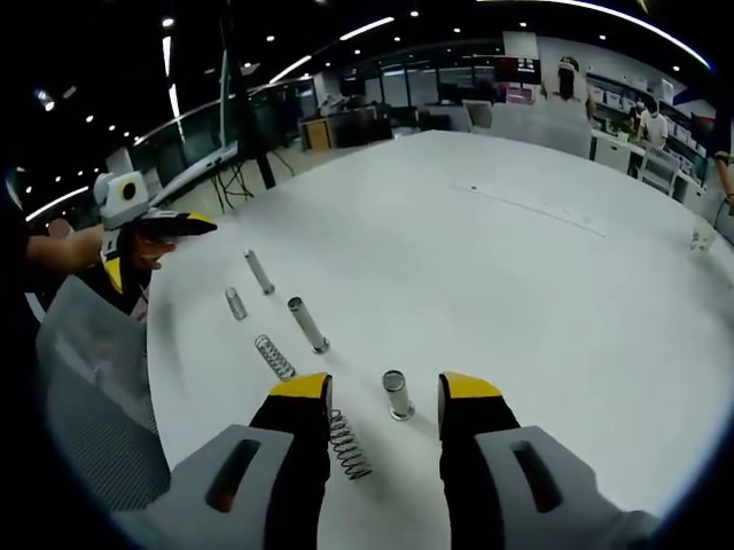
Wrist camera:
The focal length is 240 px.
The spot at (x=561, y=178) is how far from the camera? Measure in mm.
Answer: 431 mm.
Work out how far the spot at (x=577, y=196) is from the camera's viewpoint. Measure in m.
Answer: 0.353 m.
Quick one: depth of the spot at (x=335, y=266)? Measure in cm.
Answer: 28.6 cm.
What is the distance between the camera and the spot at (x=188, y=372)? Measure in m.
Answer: 0.187 m.
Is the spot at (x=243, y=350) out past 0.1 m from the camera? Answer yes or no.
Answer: Yes.
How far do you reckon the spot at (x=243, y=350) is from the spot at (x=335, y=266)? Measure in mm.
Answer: 142 mm.
